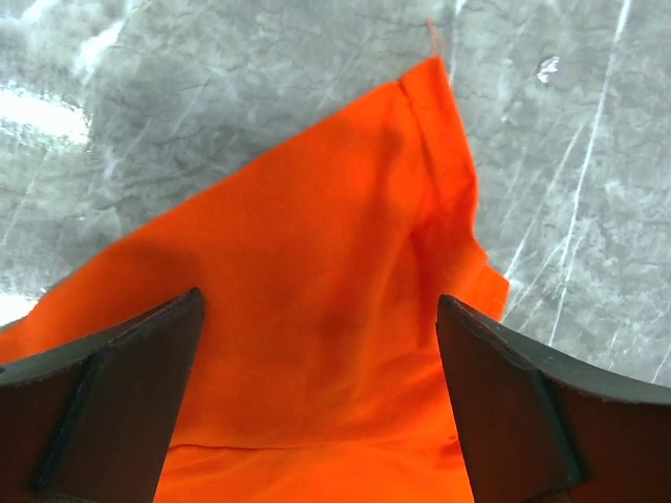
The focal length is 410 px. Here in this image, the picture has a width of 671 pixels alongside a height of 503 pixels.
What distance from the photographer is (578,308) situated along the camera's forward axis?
0.820 feet

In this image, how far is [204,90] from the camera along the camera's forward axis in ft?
0.451

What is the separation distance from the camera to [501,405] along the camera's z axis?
9.1 centimetres

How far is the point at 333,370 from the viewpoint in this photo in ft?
0.573

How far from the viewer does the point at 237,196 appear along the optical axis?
0.488 ft

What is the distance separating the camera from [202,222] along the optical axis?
145mm

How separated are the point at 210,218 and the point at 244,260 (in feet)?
0.065

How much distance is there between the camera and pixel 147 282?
0.141 m

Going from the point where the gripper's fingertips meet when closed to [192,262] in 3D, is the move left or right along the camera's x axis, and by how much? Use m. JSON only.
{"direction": "left", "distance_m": 0.045}

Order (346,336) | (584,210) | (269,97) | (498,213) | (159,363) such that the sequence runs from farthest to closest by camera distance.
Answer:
1. (584,210)
2. (498,213)
3. (346,336)
4. (269,97)
5. (159,363)

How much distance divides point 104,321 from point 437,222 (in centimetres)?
13.7

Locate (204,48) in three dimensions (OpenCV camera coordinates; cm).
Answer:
(-4.3, -6.8, 13.4)

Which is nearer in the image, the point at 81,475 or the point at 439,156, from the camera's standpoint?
the point at 81,475

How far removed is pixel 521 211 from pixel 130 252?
18.2 centimetres

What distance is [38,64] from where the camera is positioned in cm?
11.8

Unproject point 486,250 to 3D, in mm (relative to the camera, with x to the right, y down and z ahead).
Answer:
(77, -2, 207)

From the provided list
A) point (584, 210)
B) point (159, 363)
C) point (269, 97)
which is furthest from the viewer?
point (584, 210)

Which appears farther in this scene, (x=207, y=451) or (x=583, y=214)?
(x=583, y=214)

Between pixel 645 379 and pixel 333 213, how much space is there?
29.5 cm

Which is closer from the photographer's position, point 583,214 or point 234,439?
point 234,439

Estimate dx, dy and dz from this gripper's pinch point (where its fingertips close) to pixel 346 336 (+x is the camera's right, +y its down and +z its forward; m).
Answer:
(0.011, 0.017, 0.025)

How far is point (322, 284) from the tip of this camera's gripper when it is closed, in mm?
19

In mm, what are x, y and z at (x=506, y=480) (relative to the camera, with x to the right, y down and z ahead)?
(37, 49, 88)

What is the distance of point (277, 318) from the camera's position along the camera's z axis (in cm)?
16.3

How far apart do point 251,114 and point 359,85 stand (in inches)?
1.75

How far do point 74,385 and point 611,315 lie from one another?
299 mm

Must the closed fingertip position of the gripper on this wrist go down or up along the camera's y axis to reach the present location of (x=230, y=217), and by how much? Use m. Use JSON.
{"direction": "up", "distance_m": 0.031}
